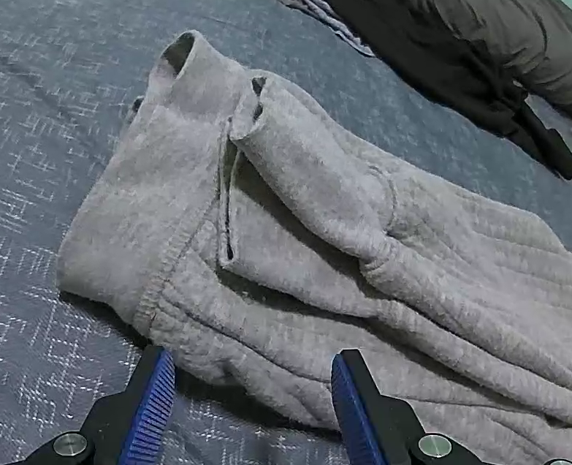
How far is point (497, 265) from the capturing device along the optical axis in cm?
27.1

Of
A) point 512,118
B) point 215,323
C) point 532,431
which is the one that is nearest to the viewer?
point 215,323

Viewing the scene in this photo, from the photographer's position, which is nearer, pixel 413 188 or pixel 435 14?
pixel 413 188

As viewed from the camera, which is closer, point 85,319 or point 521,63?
point 85,319

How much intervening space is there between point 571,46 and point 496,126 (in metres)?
0.56

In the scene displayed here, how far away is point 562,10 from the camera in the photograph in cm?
90.7

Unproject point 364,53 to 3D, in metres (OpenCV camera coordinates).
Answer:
(0.102, -0.225, 0.528)

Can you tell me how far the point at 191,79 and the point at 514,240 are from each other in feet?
0.80

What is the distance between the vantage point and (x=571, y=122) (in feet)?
2.94

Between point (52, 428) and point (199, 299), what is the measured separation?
0.08 m

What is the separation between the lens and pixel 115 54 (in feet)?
0.97

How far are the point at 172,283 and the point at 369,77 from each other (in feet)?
1.32

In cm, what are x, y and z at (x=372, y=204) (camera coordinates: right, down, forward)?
(3.8, -1.2, 19.3)

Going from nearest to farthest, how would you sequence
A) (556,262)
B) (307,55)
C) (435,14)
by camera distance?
(556,262)
(307,55)
(435,14)

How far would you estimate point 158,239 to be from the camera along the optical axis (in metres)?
0.16

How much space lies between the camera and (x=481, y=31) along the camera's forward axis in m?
0.79

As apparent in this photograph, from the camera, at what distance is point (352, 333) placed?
0.594 ft

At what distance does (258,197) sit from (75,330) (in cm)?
9.2

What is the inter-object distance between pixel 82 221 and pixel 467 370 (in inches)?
7.01

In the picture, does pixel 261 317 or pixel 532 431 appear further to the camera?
pixel 532 431

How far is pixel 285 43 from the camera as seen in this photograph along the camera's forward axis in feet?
1.42

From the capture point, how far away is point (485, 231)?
28.0 centimetres

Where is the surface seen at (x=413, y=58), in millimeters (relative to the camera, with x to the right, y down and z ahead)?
(176, -235, 558)
